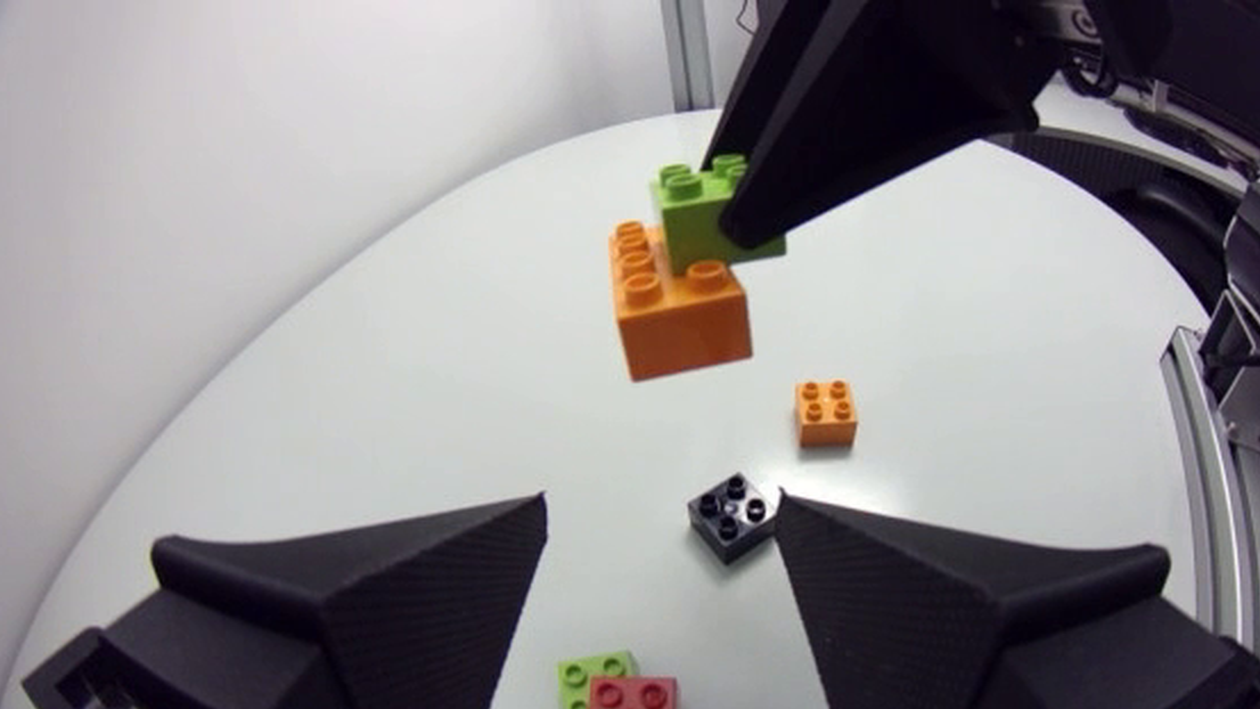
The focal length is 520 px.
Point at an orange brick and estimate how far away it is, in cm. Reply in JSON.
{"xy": [684, 327], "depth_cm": 12.2}
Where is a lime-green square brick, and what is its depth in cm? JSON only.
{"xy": [614, 664], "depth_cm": 18.6}
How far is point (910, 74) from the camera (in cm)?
8.9
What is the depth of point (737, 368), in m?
0.333
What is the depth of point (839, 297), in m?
0.374
